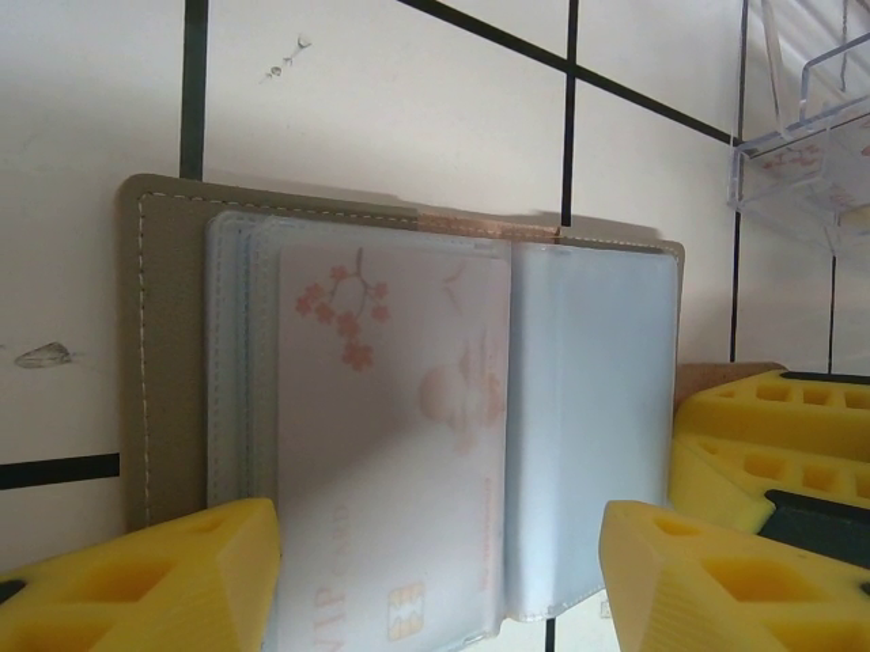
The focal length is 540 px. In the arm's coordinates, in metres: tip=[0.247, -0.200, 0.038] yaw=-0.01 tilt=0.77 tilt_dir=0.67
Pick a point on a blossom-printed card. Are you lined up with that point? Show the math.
Blossom-printed card: pixel (394, 408)
Going straight down, the gripper lands at: (385, 497)
Offset right in the image ≈ 0.002 m
Offset up in the image ≈ 0.018 m
Image right, in the arm's axes = (cos(yaw), sin(yaw)) = (cos(-0.01), sin(-0.01)) = (1.000, -0.010)
Image up, in the arm's axes = (-sin(yaw), cos(yaw)) = (0.010, 1.000)
Move = offset right * image right + offset up * image up = 0.002 * (1.000, -0.010) + 0.018 * (0.010, 1.000) = (0.002, 0.018) m
New position = tip + move = (0.247, -0.200) + (0.002, 0.018) = (0.249, -0.182) m
Distance to move = sqrt(0.002^2 + 0.018^2) = 0.018 m
Lined up (within 0.02 m)? 0.018 < 0.02, so yes
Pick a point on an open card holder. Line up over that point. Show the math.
Open card holder: pixel (165, 355)
Going straight down, the gripper lands at: (385, 497)
Offset right in the image ≈ -0.039 m
Offset up in the image ≈ 0.030 m
Image right, in the arm's axes = (cos(yaw), sin(yaw)) = (cos(-0.01), sin(-0.01)) = (1.000, -0.010)
Image up, in the arm's axes = (-sin(yaw), cos(yaw)) = (0.010, 1.000)
Move = offset right * image right + offset up * image up = -0.039 * (1.000, -0.010) + 0.030 * (0.010, 1.000) = (-0.039, 0.030) m
New position = tip + move = (0.247, -0.200) + (-0.039, 0.030) = (0.208, -0.170) m
Distance to move = sqrt((-0.039)^2 + 0.030^2) = 0.049 m
Lined up before moving (within 0.02 m)? 0.049 >= 0.02, so no
